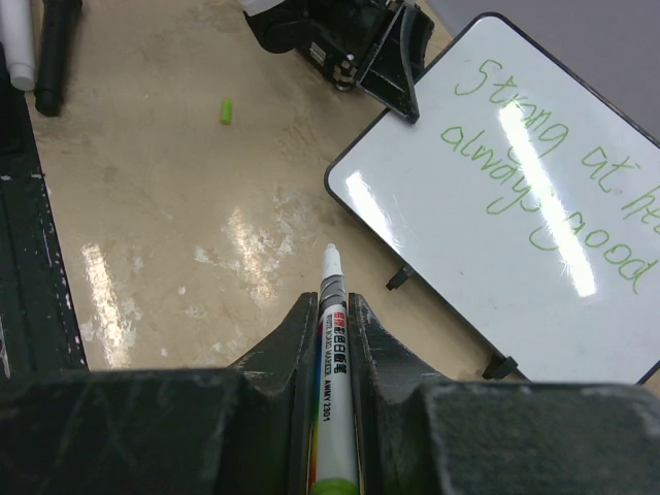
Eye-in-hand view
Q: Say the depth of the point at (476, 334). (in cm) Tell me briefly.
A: From the viewpoint of this photo, the point at (476, 334) is 47.1 centimeters away.
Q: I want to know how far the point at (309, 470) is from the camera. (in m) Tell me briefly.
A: The camera is separated from the point at (309, 470) by 0.087 meters.
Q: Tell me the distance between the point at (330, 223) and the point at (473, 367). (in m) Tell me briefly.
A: The distance separating the point at (330, 223) and the point at (473, 367) is roughly 0.251 meters.
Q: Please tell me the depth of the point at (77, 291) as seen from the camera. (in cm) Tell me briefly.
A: The camera sees the point at (77, 291) at a depth of 43.3 centimeters.
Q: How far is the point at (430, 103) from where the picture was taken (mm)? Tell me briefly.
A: The point at (430, 103) sits 488 millimeters from the camera.
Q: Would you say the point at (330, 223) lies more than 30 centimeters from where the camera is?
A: Yes.
